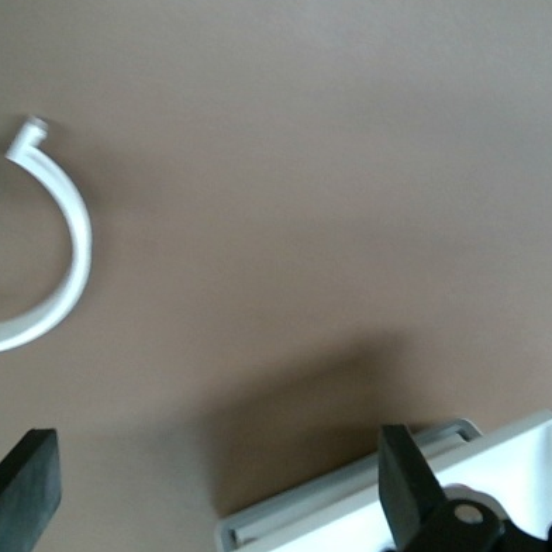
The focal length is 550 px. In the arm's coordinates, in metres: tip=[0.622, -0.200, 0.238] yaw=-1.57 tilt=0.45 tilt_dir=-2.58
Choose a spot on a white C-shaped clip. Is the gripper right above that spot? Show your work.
White C-shaped clip: pixel (54, 310)
Going straight down, the gripper lands at: (150, 169)
Gap right in the image ~ -0.079 m
Gap up in the image ~ -0.089 m
Image right, in the arm's axes = (cos(yaw), sin(yaw)) = (cos(-1.57), sin(-1.57)) = (0.001, -1.000)
Image up, in the arm's axes = (-sin(yaw), cos(yaw)) = (1.000, 0.001)
Move = gap right * image right + gap up * image up = -0.079 * (0.001, -1.000) + (-0.089) * (1.000, 0.001) = (-0.089, 0.079) m
Target = tip + move = (0.622, -0.200) + (-0.089, 0.079) = (0.533, -0.121) m
Length of the move = sqrt((-0.089)**2 + 0.079**2) = 0.119 m
Lined up (within 0.02 m)? 0.119 >= 0.02, so no
